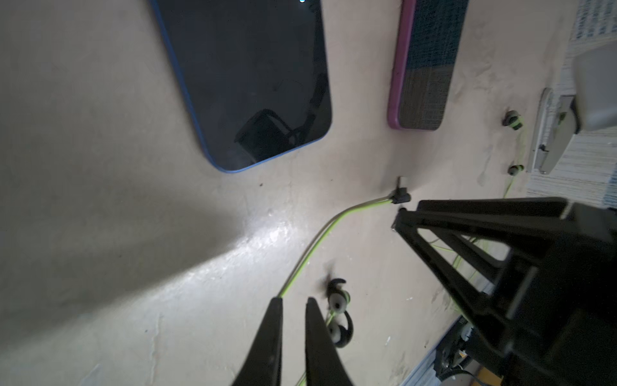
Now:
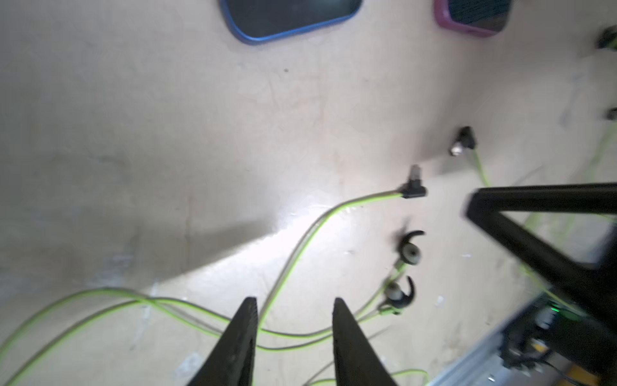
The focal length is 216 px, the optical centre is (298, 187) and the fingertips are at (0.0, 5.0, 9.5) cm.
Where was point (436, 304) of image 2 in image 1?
[385, 344]
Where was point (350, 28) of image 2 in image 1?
[319, 144]
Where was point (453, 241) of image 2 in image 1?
[399, 287]
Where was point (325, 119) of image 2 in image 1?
[295, 216]
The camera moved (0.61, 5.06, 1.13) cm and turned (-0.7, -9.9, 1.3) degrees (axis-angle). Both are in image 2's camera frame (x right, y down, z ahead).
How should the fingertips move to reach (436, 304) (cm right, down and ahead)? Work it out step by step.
Same point in image 1: (385, 344)
Lens distortion: small, but non-square pixels can throw off triangulation
Depth ≈ 21.1 cm
Right of the camera ≈ 13.6 cm
Down from the camera ≈ 10.7 cm
From the fingertips = (right, down, depth) - fingertips = (13.6, 10.7, 21.1) - (0.0, 5.0, 9.5) = (13.6, 5.7, 11.6) cm
Between the fingers? no
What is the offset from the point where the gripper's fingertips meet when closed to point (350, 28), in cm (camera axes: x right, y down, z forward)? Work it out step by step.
Same point in image 1: (319, 144)
Lens distortion: small
With the camera's turn undone = (319, 144) rotated by (0.7, 9.9, -1.3) degrees = (357, 139)
Parallax in y = 139 - 28 = 111 px
Pixels from centre = 139 - 187 = -48 px
Depth = (focal length · move down - pixels from centre · move ahead) / parallax = (216 · 5.06 - (-48) · 1.13) / 111 = (1092.96 - (-54.24)) / 111 = 1147.2 / 111 = 10.3 cm
Right of the camera ≈ 2.5 cm
Down from the camera ≈ -7.1 cm
From the fingertips = (right, down, depth) - fingertips = (2.5, -7.1, 10.3) - (0.0, 5.0, 9.5) = (2.5, -12.1, 0.8) cm
Between the fingers? no
